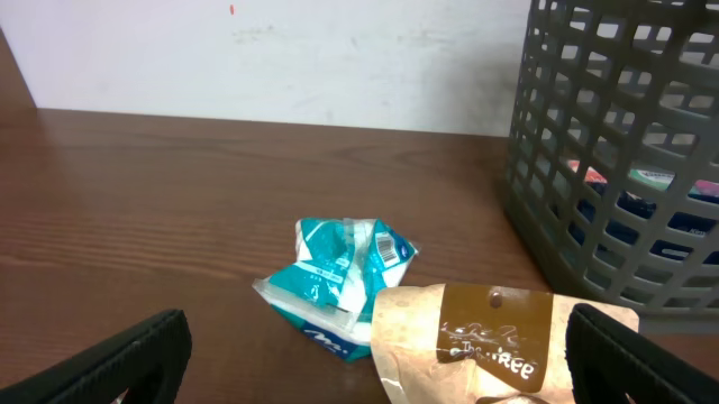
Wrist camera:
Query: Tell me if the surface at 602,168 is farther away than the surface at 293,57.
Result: No
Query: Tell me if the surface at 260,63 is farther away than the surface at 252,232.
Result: Yes
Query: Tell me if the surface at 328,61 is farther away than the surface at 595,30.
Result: Yes
